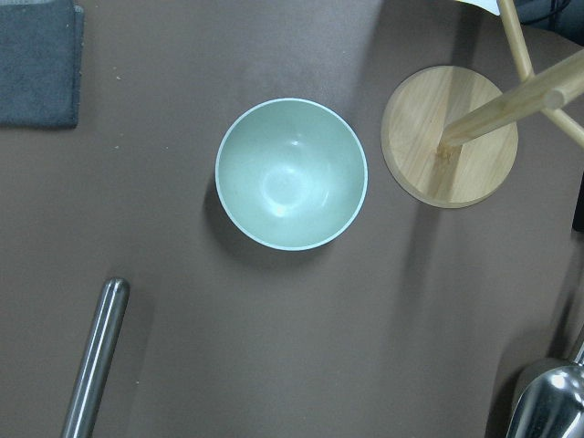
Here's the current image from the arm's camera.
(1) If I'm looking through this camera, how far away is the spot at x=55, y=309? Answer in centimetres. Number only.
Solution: 38.7
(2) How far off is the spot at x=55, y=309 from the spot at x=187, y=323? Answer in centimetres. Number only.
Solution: 12.0
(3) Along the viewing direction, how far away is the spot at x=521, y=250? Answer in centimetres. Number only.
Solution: 45.0
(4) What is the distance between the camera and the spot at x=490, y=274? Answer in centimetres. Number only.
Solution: 44.4
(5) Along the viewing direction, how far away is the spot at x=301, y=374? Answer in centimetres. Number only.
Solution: 41.2
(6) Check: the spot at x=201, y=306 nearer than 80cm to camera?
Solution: yes
